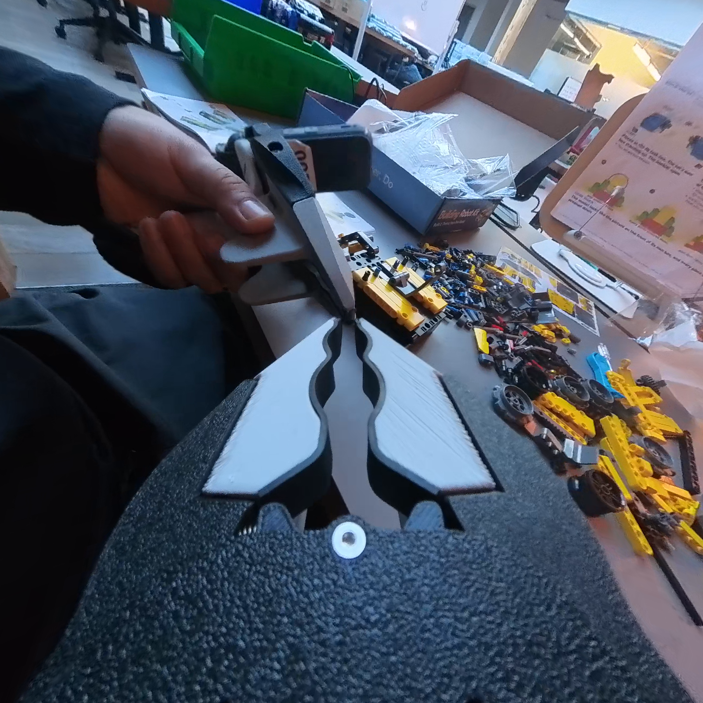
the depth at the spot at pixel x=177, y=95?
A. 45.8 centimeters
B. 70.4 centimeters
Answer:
A.
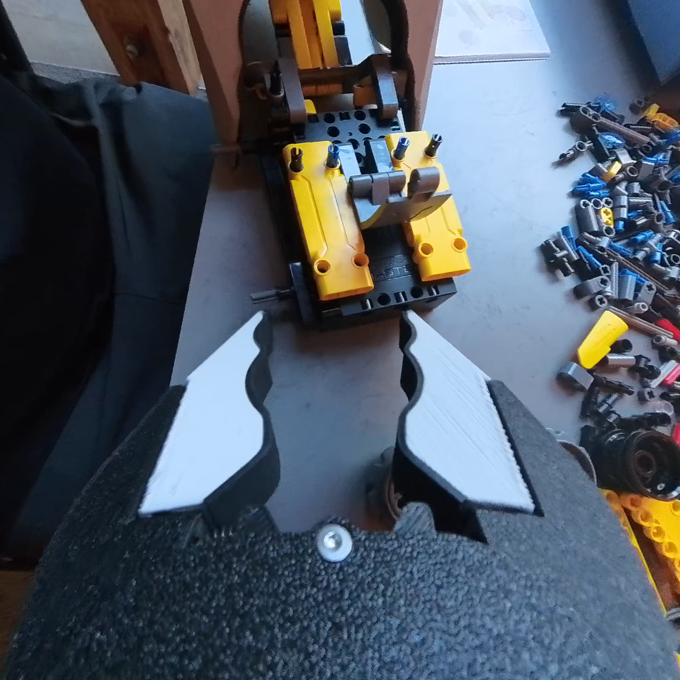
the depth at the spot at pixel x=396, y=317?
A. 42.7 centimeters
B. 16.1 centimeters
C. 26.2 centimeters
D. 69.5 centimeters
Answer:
B.
